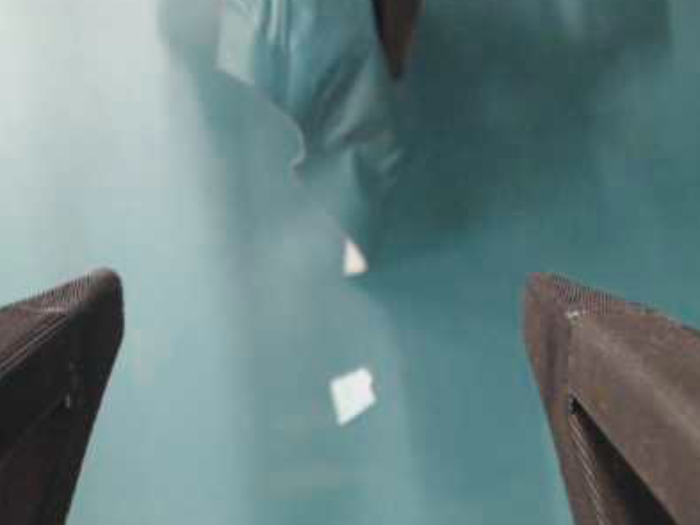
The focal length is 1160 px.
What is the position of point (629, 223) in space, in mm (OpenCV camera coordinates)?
(87, -12, 360)

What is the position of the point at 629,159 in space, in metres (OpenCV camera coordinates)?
(0.088, -0.033, 0.366)

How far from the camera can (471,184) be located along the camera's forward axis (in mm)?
363

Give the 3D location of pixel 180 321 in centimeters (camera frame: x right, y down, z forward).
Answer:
(-5.1, 1.8, 35.1)

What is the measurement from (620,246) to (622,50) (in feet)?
0.22

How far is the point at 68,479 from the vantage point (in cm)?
13.5

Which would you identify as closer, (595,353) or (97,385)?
(595,353)

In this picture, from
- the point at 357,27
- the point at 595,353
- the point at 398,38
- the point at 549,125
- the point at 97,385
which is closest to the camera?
the point at 595,353

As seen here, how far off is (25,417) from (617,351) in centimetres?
6.1

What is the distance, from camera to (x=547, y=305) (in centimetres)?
13.8

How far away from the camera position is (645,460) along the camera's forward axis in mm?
107

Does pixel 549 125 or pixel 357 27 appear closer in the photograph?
pixel 357 27

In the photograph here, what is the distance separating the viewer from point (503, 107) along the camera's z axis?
0.37 metres

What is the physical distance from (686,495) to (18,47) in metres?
0.32

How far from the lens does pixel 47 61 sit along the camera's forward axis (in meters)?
0.37

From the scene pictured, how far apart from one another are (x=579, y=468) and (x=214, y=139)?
9.95 inches

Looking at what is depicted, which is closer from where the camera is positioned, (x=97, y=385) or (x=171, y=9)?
(x=97, y=385)

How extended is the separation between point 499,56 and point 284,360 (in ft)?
0.40

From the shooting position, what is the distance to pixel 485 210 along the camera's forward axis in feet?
1.18

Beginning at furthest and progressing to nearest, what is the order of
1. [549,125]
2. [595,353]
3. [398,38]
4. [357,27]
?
[549,125] → [398,38] → [357,27] → [595,353]

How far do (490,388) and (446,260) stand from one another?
42mm

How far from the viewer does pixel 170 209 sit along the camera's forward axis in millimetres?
360

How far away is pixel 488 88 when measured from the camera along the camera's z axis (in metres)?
0.37
